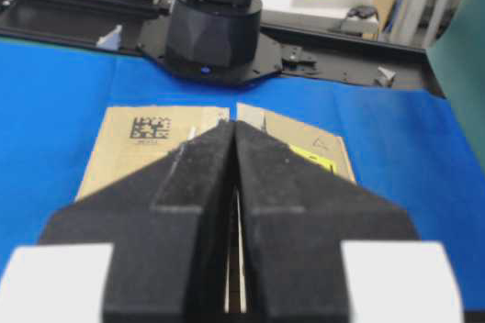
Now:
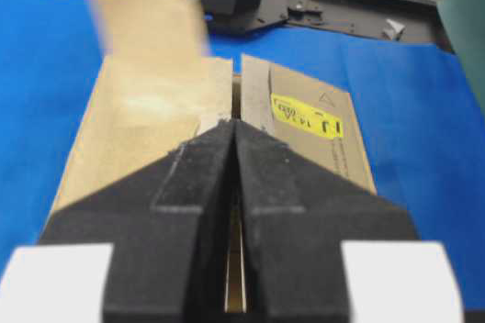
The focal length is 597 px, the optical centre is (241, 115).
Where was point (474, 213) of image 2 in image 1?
[470, 252]
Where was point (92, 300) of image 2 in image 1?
on the gripper
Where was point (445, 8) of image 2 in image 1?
[435, 55]
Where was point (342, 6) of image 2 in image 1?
[334, 56]
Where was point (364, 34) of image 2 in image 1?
[356, 82]
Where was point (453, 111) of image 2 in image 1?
[446, 153]
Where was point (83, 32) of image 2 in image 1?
[84, 87]
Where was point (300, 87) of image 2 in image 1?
[294, 132]
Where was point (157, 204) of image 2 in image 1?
on the gripper
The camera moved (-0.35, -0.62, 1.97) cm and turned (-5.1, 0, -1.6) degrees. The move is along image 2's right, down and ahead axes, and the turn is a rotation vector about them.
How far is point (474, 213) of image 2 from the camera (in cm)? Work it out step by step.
In image 1: (470, 252)
Lens distortion: small
Corrected for the turn = (470, 252) rotated by (5.1, 0, 1.6) degrees = (463, 203)
Shift in x = 463 − 474 = -11 px
Pixels from centre = 463 − 241 = 222 px
Depth = (focal length × move right − pixels from centre × move ahead) ÷ shift = (597 × (-0.35) − 222 × 1.97) ÷ (-11) = (-208.95 − 437.34) ÷ (-11) = -646.29 ÷ (-11) = 58.8 cm
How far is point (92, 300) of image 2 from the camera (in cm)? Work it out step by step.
In image 1: it moves with the camera, so can't triangulate
Estimated depth ≈ 7.7 cm
